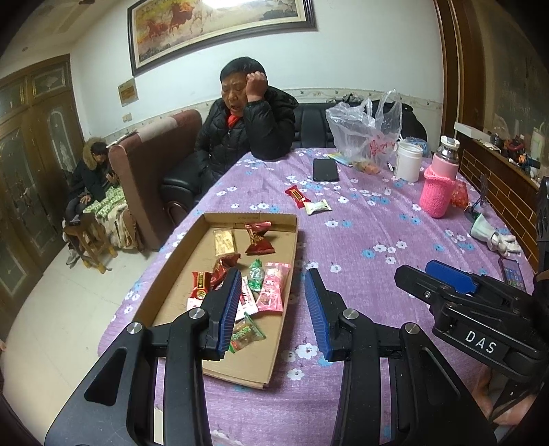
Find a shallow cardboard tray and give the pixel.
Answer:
(289,240)

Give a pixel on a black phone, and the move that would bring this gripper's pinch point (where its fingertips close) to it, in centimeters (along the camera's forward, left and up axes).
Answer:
(325, 169), offset (49.7, -16.7, 20.5)

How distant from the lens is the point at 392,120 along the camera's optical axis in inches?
18.05

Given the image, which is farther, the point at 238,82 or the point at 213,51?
the point at 213,51

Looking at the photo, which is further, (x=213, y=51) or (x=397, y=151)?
(x=213, y=51)

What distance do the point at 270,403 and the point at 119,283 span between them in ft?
5.48

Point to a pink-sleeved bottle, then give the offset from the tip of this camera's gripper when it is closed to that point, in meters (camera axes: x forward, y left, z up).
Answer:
(440, 182), offset (0.215, -0.366, 0.127)

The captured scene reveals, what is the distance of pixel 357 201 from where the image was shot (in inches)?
18.94

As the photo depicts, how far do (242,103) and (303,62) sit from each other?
45.55 inches

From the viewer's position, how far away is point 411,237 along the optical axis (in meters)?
0.37

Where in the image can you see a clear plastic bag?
(363, 133)

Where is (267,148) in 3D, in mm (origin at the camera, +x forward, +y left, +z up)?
(693, 16, 260)

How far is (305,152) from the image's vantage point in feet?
2.55

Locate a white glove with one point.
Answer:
(494, 236)

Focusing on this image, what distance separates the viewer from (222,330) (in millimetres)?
73

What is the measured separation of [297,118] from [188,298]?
5.044 ft

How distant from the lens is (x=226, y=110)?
2.625ft

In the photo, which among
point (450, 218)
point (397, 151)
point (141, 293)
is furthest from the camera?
point (397, 151)

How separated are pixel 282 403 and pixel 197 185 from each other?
1352 mm

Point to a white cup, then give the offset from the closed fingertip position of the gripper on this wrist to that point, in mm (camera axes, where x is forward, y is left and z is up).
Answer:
(408, 161), offset (376, -399, 220)

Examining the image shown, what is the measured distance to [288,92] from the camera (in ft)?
5.12

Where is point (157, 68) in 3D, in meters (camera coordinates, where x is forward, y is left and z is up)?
(1.476, 1.167, 1.592)

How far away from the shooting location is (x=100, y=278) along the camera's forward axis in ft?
4.39
